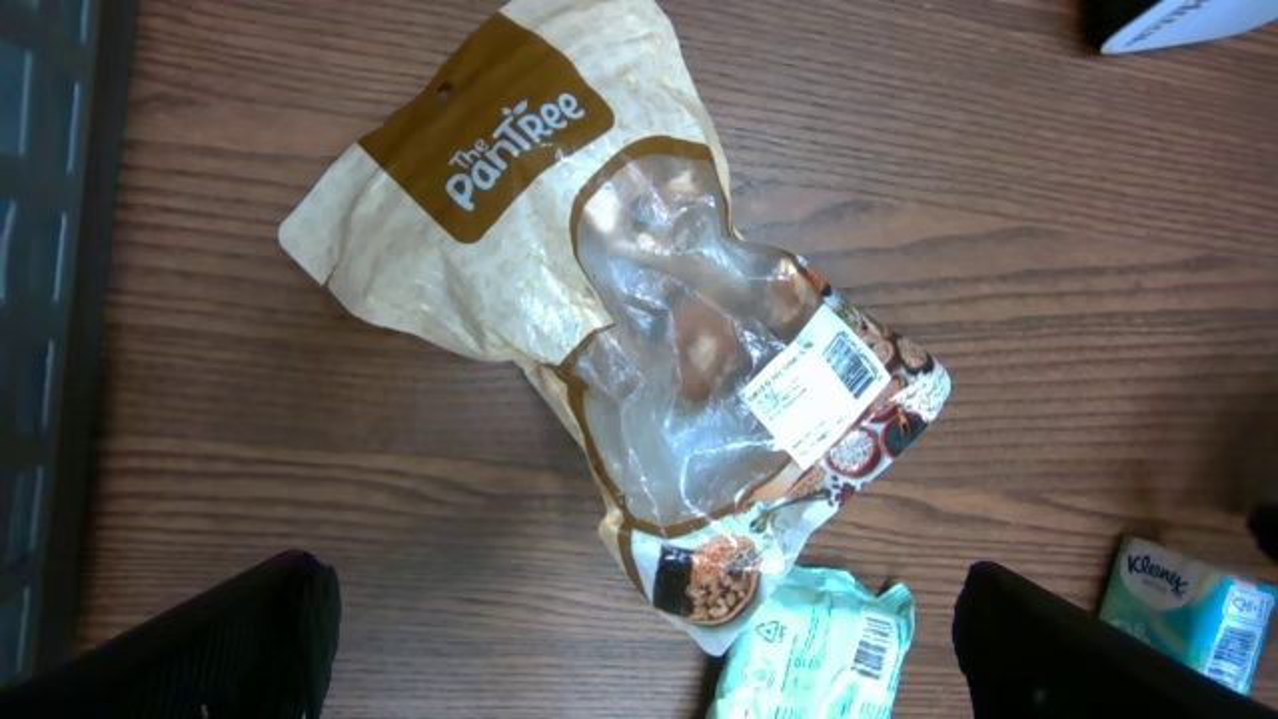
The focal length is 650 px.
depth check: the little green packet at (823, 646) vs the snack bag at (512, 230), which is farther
the little green packet
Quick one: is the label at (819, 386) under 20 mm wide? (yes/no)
no
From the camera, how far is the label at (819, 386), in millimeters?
approx. 232 mm
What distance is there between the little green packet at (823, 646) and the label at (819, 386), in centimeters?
approx. 10.8 cm
